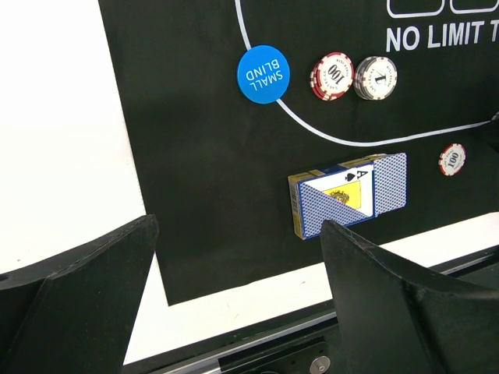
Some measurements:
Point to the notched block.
not visible

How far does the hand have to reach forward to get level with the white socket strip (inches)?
no white socket strip in view

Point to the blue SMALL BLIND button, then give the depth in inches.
(264, 74), 10.8 inches

